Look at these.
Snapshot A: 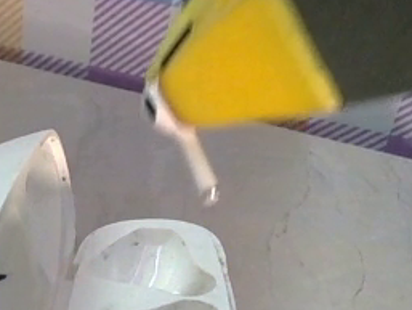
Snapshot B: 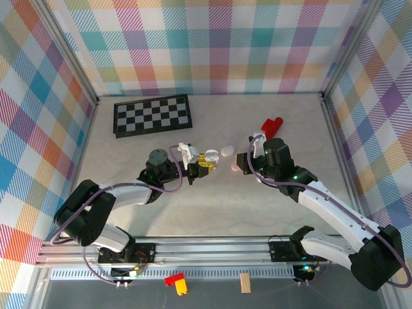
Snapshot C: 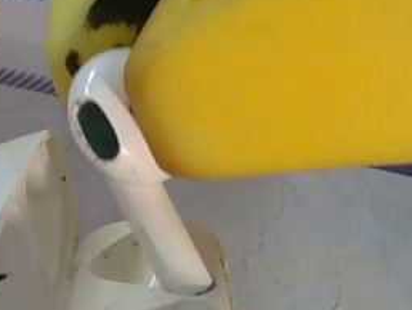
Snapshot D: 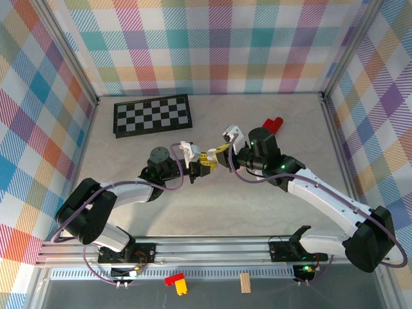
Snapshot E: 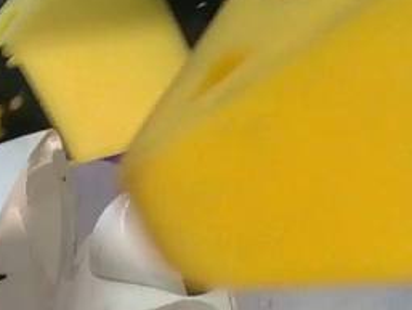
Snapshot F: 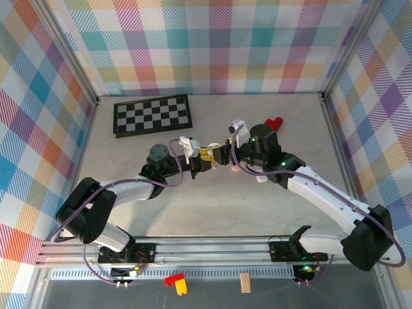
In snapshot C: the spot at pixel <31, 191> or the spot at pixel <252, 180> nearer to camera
The spot at pixel <31, 191>
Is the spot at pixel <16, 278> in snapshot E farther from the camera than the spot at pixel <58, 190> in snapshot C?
No
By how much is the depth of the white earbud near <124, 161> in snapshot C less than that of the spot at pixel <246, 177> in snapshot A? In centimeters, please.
48 cm
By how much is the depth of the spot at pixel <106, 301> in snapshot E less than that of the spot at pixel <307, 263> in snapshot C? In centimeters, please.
40 cm
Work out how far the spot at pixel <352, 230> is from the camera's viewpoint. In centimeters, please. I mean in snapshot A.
50 cm
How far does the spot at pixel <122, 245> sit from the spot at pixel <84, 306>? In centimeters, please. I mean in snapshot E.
1 cm
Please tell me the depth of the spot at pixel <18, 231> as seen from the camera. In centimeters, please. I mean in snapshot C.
6 cm
